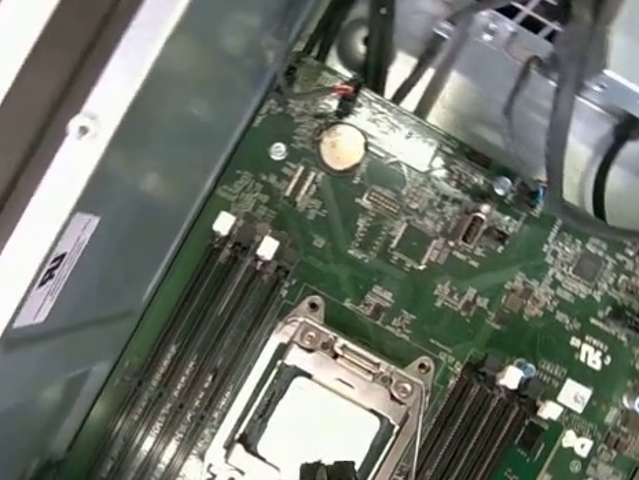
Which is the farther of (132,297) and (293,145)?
(293,145)

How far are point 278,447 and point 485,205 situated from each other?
135mm

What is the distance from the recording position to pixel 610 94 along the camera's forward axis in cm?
17.7

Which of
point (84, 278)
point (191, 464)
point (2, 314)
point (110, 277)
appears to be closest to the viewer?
point (2, 314)

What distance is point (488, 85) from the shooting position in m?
0.265

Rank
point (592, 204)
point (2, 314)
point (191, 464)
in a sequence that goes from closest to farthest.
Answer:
point (2, 314)
point (191, 464)
point (592, 204)

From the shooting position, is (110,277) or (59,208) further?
(110,277)

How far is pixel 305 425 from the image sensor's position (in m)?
0.227

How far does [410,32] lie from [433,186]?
0.078 m

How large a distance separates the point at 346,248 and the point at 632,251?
5.09 inches

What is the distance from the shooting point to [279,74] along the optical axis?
8.90 inches

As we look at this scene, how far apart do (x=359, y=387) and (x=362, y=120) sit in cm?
11.6

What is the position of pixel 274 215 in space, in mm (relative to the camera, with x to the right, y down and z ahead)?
(-20, -11, 240)

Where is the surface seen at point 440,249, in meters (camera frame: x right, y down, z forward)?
(0.053, 0.004, 0.244)

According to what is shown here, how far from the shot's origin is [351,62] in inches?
10.34

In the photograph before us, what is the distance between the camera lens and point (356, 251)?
242mm

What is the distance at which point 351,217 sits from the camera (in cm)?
24.2

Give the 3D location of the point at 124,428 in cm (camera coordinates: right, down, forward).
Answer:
(-8.5, 8.2, 22.8)

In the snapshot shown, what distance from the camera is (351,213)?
243 mm

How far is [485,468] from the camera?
23.5cm

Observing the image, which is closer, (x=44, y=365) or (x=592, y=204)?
(x=44, y=365)

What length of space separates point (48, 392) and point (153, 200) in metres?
0.071

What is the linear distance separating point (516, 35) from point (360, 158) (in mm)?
99
